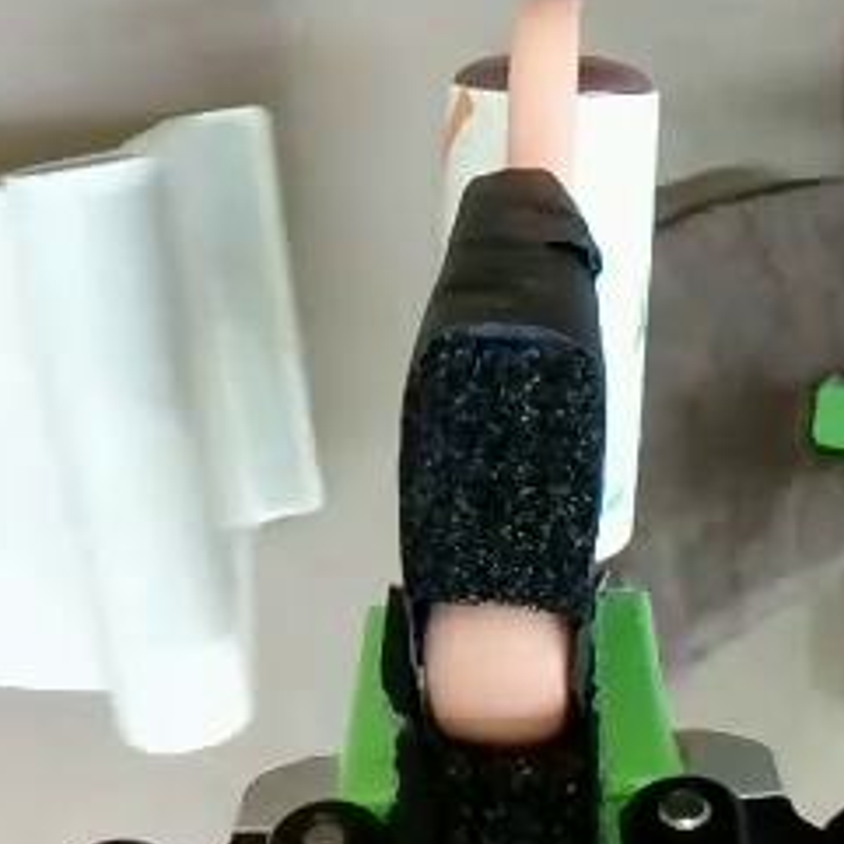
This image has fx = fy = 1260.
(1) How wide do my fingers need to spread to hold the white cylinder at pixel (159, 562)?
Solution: 0.026 metres
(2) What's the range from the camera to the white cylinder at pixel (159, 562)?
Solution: 0.215 metres
